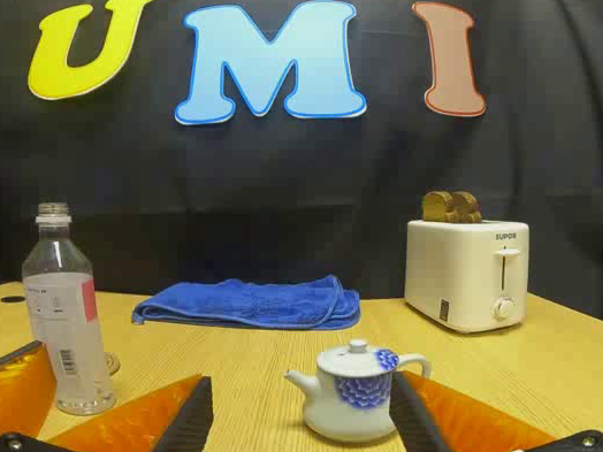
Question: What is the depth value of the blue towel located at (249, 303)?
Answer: Approx. 53.2cm

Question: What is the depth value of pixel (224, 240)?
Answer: Approx. 64.9cm

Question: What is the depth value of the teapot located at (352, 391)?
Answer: Approx. 22.0cm

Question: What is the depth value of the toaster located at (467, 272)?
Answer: Approx. 42.7cm

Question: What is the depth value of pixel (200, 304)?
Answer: Approx. 53.1cm

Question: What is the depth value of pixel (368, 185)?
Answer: Approx. 64.5cm

